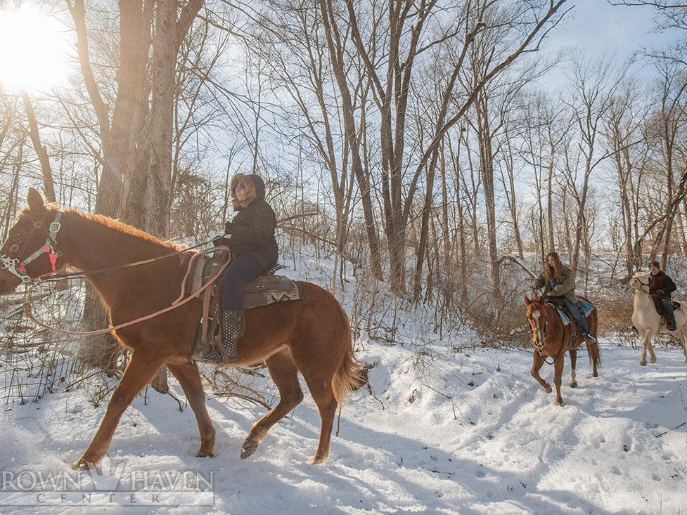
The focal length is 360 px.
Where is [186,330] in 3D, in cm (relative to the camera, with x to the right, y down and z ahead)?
(-142, 67, 338)

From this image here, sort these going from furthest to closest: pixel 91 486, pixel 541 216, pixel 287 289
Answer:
pixel 541 216
pixel 287 289
pixel 91 486

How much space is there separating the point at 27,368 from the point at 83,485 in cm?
294

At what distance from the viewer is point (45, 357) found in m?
5.25

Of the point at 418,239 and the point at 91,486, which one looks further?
the point at 418,239

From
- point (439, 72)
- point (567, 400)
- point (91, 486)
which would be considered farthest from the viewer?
point (439, 72)

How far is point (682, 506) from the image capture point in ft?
9.96

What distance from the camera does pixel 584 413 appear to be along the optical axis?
17.0 feet

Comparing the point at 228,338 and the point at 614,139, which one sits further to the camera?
the point at 614,139

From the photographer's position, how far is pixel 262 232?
12.3 ft

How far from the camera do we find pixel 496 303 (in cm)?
1116

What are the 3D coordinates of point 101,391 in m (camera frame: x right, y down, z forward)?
(-2.76, 1.54, 4.28)

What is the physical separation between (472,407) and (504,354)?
291 cm

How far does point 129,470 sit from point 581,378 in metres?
7.43

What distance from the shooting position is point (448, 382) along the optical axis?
6.25 meters

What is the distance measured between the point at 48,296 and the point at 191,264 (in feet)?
12.7

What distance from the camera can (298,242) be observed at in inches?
649

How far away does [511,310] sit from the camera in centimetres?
1052

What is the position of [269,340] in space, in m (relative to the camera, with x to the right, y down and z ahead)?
(-0.72, 0.82, 3.63)

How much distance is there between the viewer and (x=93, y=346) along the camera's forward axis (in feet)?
16.1

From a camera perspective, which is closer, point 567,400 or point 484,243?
point 567,400

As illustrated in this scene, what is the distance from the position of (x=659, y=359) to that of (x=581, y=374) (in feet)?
8.08

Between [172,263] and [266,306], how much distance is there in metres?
0.99
